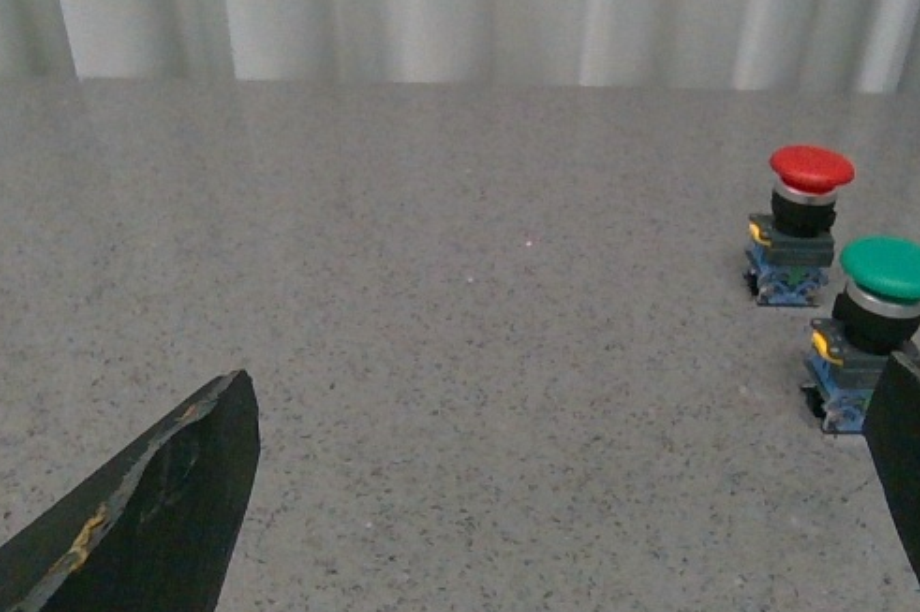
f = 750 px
Measured from the fingertips, the green button at (x=887, y=306) is 9 inches away.
